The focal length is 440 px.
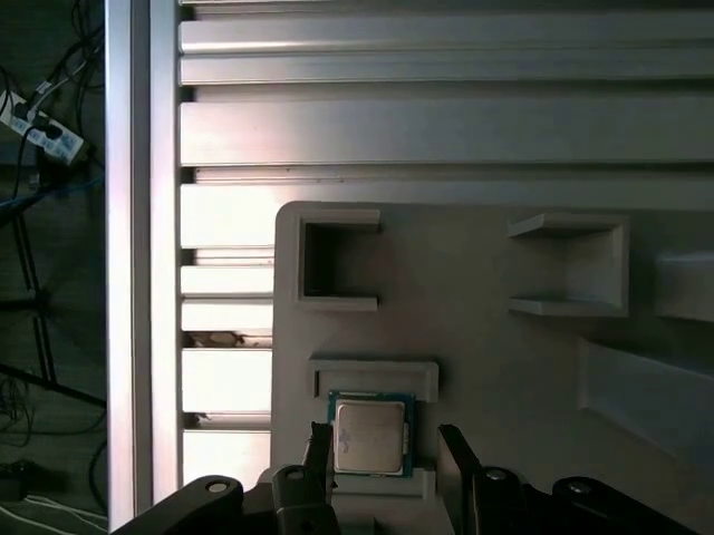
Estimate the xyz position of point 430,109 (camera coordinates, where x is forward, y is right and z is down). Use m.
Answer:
(0.210, 0.035, -0.078)

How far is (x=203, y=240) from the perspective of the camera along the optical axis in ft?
0.698

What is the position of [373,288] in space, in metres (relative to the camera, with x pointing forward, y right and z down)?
(0.204, 0.007, 0.007)

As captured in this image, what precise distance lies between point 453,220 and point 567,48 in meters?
0.100

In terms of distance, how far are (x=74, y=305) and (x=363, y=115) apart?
1110 millimetres

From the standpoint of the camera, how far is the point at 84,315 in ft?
3.488

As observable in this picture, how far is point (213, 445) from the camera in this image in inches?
8.41

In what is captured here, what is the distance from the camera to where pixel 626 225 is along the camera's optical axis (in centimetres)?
16.3

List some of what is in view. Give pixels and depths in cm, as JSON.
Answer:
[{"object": "grey fixture plate", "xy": [502, 369], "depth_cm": 20.3}]

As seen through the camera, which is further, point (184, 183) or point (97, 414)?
point (97, 414)

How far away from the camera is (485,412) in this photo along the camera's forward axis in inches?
8.01

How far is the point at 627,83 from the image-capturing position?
0.683 feet

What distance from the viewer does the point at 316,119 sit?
21.1cm

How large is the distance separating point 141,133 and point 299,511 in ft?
0.640

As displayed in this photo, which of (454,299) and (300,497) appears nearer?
(300,497)

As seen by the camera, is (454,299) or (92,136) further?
(92,136)

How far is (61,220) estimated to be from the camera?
106.3 cm

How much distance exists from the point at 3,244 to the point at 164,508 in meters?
1.265
